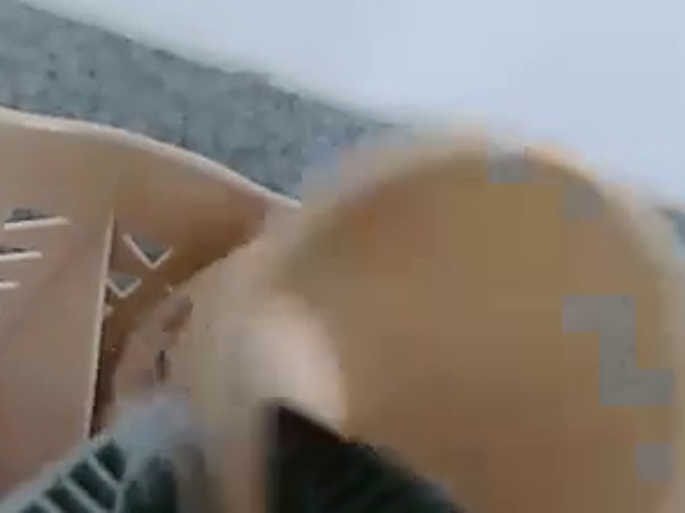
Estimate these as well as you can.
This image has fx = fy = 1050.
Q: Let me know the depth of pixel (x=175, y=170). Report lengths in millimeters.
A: approximately 187 millimeters
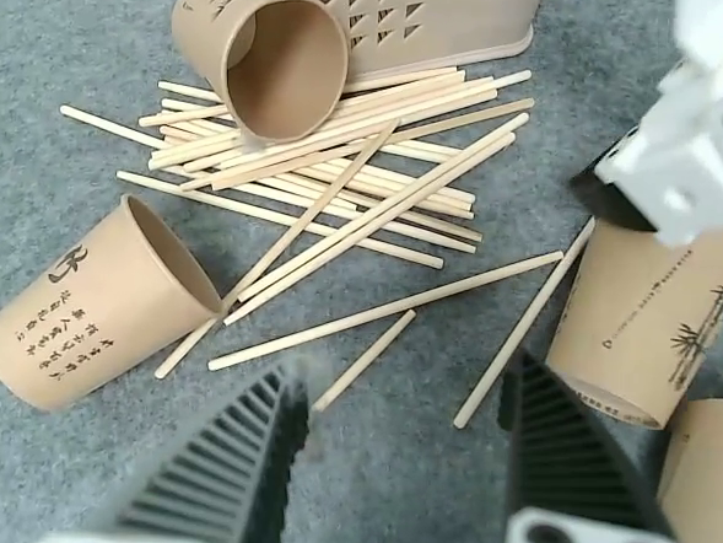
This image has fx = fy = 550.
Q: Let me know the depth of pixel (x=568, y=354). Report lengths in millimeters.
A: approximately 249 millimeters
